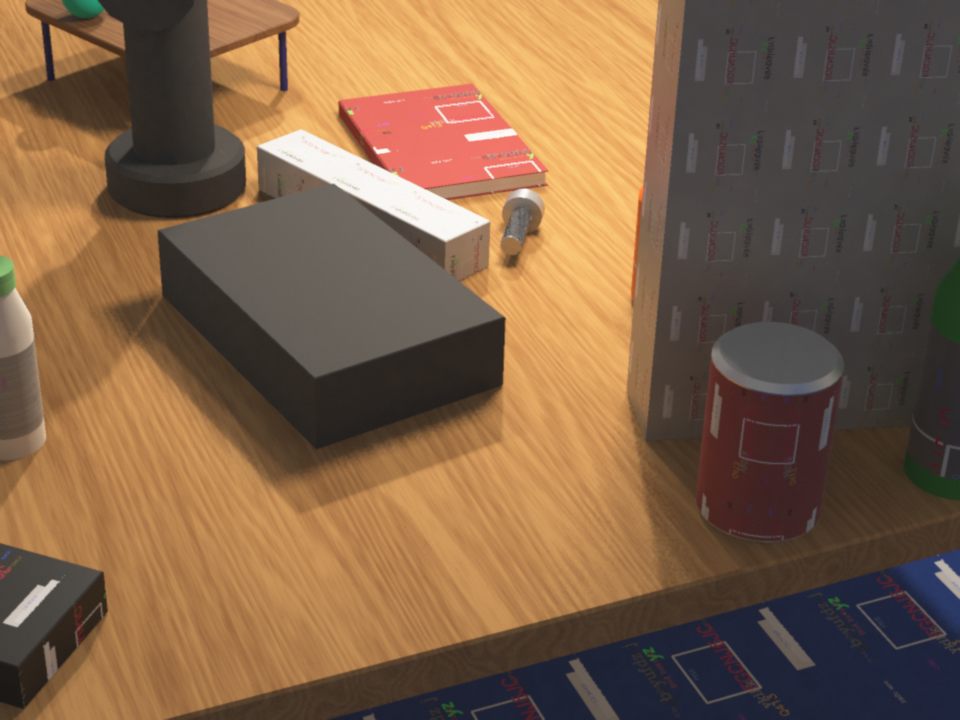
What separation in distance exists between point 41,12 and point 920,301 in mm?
798

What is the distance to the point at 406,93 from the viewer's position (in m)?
1.546

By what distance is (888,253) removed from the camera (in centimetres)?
109.2

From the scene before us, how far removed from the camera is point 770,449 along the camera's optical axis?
101.9cm

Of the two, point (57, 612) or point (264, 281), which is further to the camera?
point (264, 281)

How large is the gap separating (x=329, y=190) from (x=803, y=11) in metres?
0.423

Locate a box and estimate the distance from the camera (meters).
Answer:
[381,196], 1.332 meters

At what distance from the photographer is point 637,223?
4.105 feet

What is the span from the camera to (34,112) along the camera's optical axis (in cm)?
152.7

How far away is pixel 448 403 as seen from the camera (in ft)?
3.844

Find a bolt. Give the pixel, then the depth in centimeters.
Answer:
(520, 218), 134.3 centimeters

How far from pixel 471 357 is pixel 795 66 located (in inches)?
11.15

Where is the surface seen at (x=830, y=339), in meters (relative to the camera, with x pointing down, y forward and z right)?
(-0.013, 1.120, 0.214)

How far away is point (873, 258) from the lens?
1.093 m

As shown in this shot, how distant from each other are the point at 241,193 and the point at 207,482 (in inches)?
14.84

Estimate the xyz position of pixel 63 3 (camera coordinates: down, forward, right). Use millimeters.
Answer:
(-293, 1504, -342)

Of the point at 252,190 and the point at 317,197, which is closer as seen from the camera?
the point at 317,197

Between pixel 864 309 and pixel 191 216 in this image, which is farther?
pixel 191 216

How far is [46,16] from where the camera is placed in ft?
4.994
